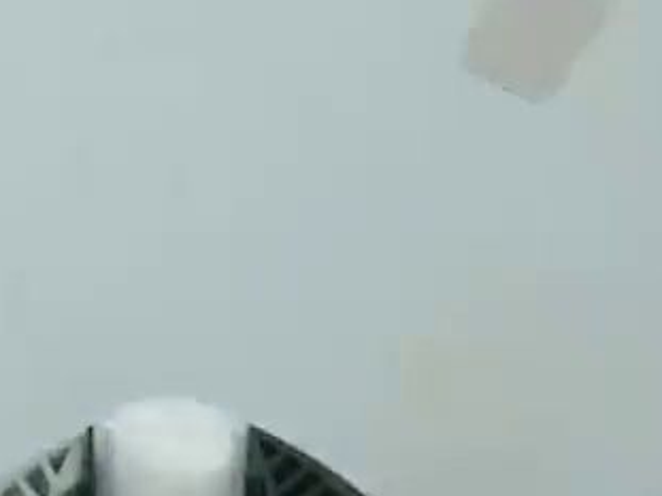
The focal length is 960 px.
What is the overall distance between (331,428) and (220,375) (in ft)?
0.249

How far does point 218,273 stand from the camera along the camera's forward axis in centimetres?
50.1

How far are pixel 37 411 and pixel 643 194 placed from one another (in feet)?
1.137

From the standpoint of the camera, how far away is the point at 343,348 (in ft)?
1.754

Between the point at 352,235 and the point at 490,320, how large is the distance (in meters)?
0.098

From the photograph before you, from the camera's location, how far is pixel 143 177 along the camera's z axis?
0.472 m

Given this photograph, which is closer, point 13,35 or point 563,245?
point 13,35

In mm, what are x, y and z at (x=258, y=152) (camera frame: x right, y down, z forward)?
(-36, -48, 479)

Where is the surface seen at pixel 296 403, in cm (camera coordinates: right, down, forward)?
(-1.9, 8.8, 54.3)

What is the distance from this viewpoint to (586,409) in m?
0.585

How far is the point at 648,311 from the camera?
56.5 cm

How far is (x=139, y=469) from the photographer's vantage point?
117 mm

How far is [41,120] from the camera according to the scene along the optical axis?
45.0cm

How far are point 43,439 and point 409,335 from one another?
21.3cm

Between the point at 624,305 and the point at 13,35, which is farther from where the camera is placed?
the point at 624,305

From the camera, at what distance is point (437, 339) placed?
54.4 cm

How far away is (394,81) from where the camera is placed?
480 mm

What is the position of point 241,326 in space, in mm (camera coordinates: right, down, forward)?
(-48, 43, 516)

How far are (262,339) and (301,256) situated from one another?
0.052 meters

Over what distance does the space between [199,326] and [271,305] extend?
41mm
